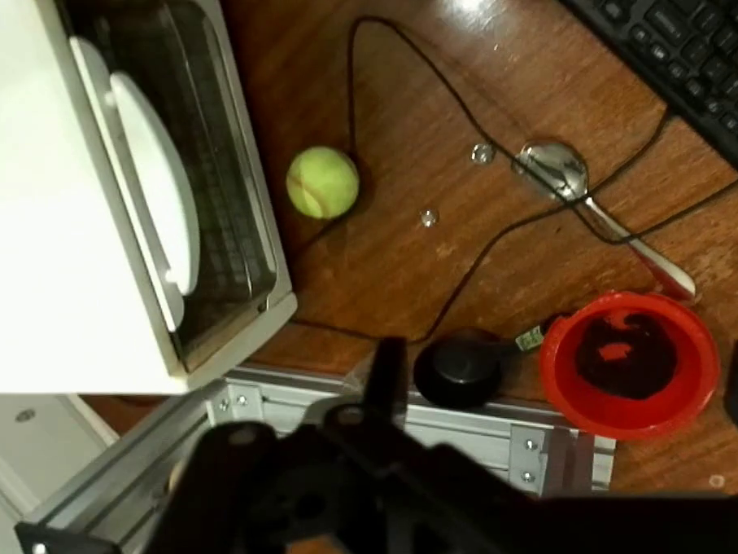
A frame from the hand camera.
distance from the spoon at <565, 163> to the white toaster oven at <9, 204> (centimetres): 41.1
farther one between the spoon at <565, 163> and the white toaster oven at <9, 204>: spoon
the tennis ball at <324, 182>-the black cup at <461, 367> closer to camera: tennis ball
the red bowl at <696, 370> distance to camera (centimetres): 51.4
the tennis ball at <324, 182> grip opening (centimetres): 6.2
